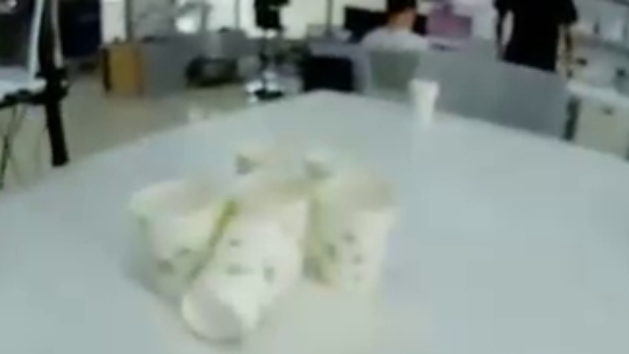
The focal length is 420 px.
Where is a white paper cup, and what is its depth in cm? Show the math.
Location: (176, 225)
Edge pixels: (145, 246), (217, 227)
Size in pixels = sqrt((217 - 145)^2 + (246 - 227)^2) = 74 px
True size ≈ 6.0 cm
Depth = focal length * true size / size in pixels = 420 * 6.0 / 74 = 34.1 cm
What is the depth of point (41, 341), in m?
0.286
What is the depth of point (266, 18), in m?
4.501
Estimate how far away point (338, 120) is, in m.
0.913
